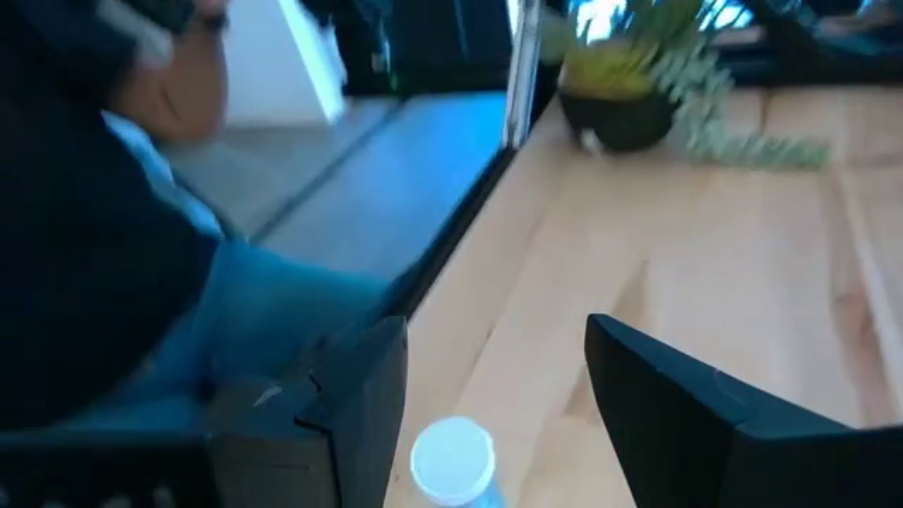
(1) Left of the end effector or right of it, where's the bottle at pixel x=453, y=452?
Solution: left
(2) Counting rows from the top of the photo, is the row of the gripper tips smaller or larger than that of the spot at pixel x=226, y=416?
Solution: smaller
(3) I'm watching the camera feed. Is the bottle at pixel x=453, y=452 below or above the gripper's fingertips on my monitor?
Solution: below
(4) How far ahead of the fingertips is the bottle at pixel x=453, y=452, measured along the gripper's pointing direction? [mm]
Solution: about 13 mm
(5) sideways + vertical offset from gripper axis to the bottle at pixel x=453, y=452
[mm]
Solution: 13 mm left, 50 mm down
